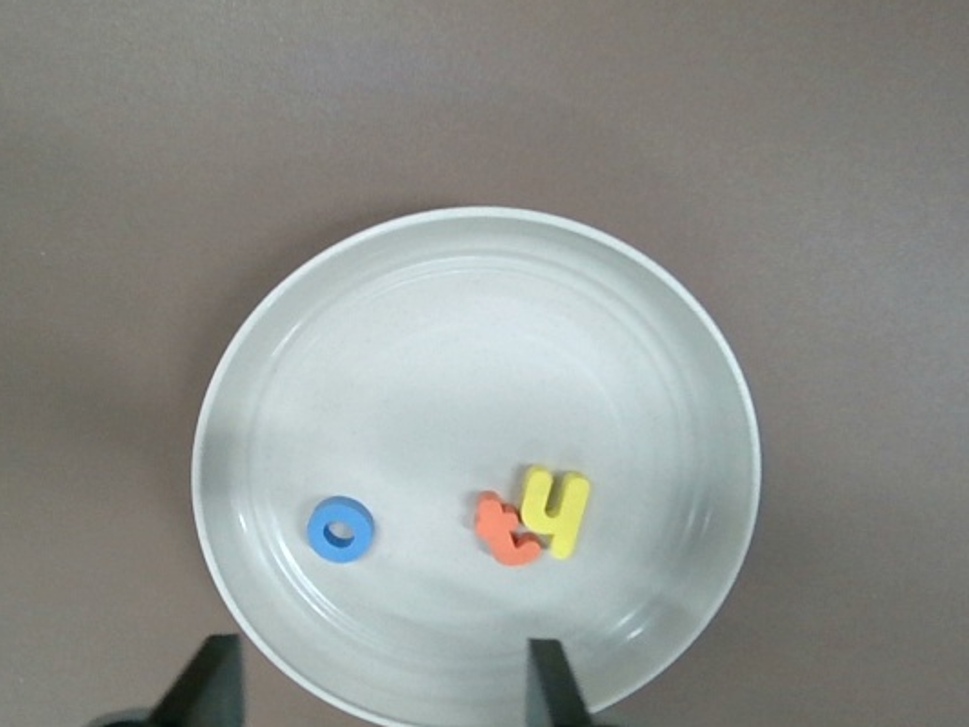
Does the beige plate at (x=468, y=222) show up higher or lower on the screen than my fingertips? Higher
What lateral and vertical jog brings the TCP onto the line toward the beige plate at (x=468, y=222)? Right 0.022 metres / up 0.113 metres
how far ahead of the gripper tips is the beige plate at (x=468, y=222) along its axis 0.073 metres
